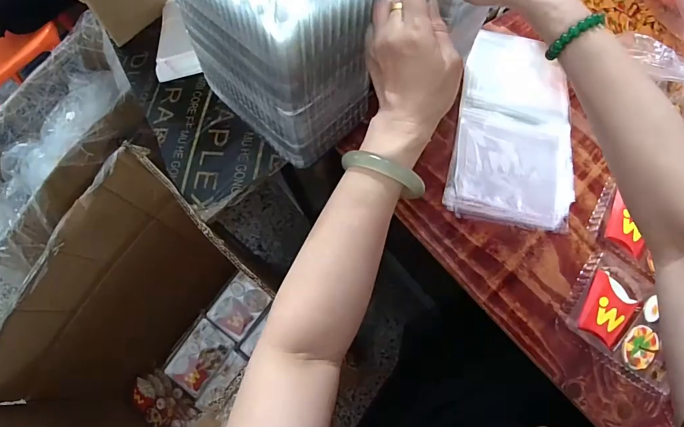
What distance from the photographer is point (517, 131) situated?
499 millimetres

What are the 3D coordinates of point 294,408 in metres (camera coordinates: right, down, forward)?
(-0.037, 0.135, 0.261)

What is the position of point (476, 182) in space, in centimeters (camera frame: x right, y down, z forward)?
(16.4, -3.7, 48.1)

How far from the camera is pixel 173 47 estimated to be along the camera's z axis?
552 millimetres

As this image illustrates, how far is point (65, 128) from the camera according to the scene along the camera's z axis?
1001mm

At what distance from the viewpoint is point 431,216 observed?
1.568ft

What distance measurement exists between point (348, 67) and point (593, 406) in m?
0.479

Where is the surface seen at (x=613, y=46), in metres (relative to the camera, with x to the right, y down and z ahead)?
(0.175, -0.110, 0.207)

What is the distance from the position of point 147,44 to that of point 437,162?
20.34 inches

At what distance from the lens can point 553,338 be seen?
418mm

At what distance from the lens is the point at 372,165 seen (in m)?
0.322

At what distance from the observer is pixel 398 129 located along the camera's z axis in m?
0.314

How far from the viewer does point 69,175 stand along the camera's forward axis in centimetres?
81.6

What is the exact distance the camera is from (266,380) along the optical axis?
10.92 inches

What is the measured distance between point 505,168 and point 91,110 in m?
1.103

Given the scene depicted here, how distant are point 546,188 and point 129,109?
0.873 m
